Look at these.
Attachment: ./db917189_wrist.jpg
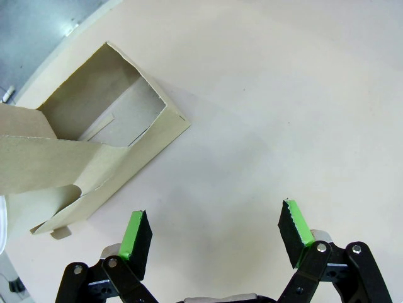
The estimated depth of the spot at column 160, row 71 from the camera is 9.9 inches.
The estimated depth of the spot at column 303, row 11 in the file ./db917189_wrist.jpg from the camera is 9.1 inches.
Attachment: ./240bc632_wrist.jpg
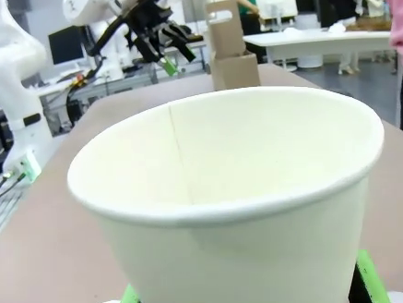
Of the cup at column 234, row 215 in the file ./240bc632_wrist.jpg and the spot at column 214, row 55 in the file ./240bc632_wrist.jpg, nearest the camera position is the cup at column 234, row 215 in the file ./240bc632_wrist.jpg.
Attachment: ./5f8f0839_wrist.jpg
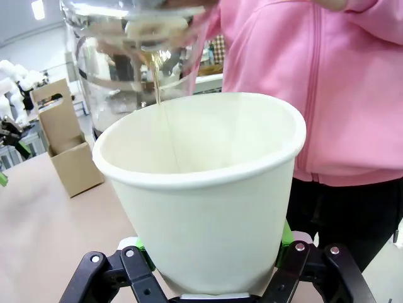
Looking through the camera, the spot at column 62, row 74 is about 199.4 inches away.
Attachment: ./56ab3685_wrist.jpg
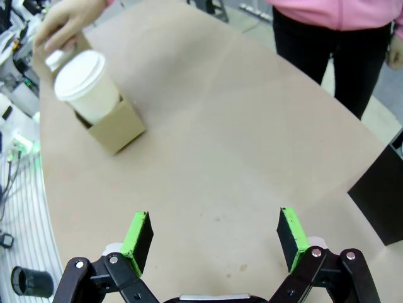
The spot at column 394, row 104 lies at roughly 49.7 inches from the camera.
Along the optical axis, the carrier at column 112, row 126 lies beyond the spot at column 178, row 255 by 2.6 inches.
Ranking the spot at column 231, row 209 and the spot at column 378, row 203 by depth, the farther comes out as the spot at column 231, row 209.
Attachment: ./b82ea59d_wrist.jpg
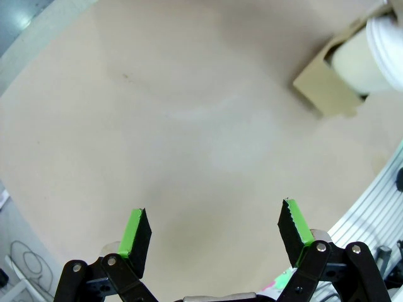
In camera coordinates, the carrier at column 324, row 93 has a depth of 11.9 inches.
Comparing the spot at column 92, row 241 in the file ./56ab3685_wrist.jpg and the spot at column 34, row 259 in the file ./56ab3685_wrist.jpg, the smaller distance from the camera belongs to the spot at column 92, row 241 in the file ./56ab3685_wrist.jpg.
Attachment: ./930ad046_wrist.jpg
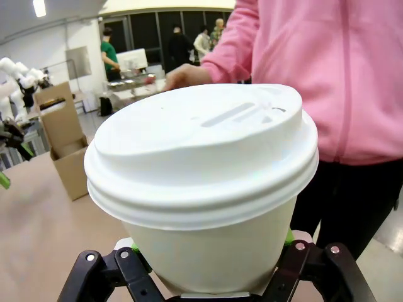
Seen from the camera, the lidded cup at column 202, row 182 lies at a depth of 2.4 inches.
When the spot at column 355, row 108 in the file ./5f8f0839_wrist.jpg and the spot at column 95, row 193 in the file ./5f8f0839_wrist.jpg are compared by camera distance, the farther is the spot at column 95, row 193 in the file ./5f8f0839_wrist.jpg.
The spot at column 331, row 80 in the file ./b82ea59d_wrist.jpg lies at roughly 10.9 inches from the camera.
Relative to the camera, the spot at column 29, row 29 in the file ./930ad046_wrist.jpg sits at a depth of 154.4 inches.
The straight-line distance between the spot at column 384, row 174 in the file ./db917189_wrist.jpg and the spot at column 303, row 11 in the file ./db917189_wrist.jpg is 8.8 inches.
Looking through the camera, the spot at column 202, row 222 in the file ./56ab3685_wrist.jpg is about 13.0 inches away.
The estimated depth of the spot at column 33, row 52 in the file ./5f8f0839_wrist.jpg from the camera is 171.2 inches.
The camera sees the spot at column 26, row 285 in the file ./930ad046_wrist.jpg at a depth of 8.8 inches.
